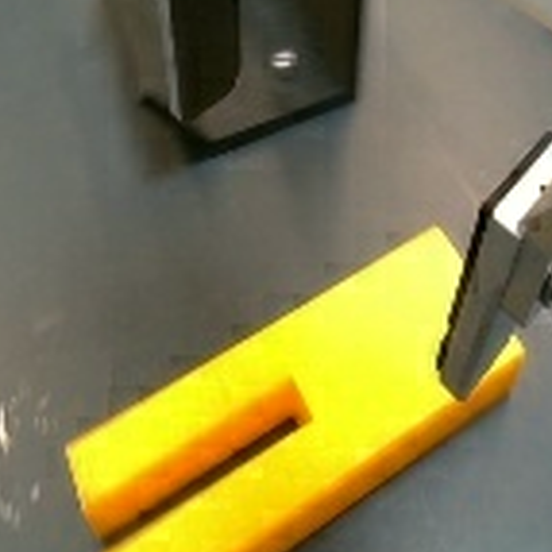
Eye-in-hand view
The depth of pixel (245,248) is 26.1 cm.
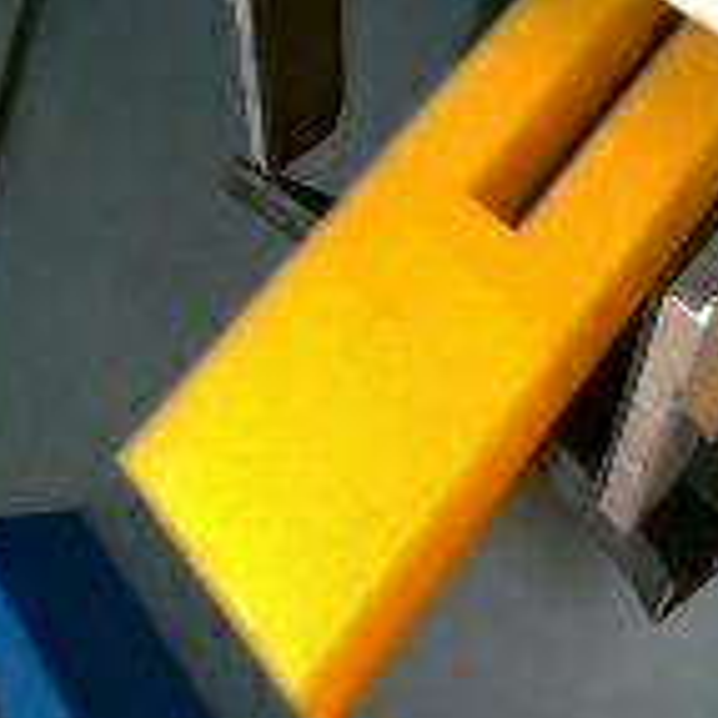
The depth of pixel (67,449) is 34.2 cm.
